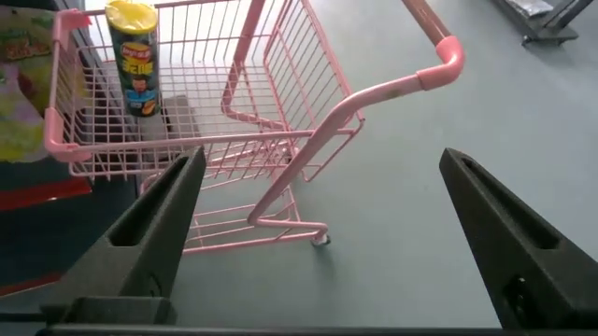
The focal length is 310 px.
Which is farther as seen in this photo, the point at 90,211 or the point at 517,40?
the point at 517,40

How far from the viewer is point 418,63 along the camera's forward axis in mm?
1855

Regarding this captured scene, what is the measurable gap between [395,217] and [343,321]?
48.0 cm

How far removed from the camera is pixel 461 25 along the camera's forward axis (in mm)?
2072

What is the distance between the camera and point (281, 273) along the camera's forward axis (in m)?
1.097

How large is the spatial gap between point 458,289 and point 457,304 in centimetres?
5.8

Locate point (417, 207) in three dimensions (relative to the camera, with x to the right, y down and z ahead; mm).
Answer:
(527, 174, 1348)

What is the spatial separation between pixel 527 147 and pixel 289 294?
1.537 metres

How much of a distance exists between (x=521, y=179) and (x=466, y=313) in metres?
0.804

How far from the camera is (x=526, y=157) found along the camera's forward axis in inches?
64.68

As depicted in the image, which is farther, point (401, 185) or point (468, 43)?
point (468, 43)

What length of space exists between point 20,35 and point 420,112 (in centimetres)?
155.5

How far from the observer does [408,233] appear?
128.2 cm

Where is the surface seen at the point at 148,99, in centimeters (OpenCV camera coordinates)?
(-27.7, -12.8, 56.8)

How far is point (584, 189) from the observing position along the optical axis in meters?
1.621

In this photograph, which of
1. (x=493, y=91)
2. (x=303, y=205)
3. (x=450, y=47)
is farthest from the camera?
(x=493, y=91)

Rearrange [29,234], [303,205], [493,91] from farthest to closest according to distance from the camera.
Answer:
1. [493,91]
2. [303,205]
3. [29,234]

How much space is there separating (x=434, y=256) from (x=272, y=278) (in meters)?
0.674

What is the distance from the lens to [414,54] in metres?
1.896

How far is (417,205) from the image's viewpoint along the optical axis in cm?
135.2

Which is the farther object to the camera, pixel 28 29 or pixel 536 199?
pixel 536 199

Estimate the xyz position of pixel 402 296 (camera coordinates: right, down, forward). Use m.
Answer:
(0.396, 0.485, 1.155)

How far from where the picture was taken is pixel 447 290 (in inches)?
47.27
